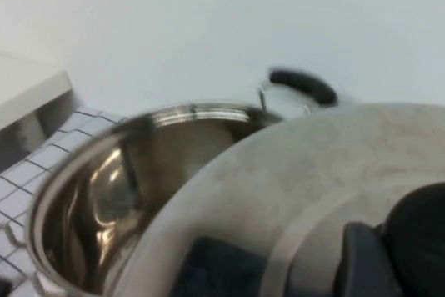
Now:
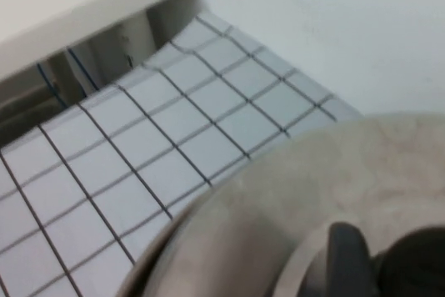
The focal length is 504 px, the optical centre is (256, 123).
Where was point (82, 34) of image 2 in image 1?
out of view
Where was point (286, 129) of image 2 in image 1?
hidden
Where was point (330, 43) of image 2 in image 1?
[163, 99]
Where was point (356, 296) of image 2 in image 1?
on the gripper
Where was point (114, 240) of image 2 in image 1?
hidden
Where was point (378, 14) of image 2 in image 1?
[182, 71]
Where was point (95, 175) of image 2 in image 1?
[14, 210]
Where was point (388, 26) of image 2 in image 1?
[188, 76]
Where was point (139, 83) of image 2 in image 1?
[38, 154]
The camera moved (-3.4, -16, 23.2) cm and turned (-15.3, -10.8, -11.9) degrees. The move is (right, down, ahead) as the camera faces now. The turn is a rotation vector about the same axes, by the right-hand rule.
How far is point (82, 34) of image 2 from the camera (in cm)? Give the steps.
In image 1: out of view, so can't triangulate
Depth ≈ 50.5 cm
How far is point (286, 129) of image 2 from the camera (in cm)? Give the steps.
In image 1: hidden, so can't triangulate
Depth ≈ 44.7 cm
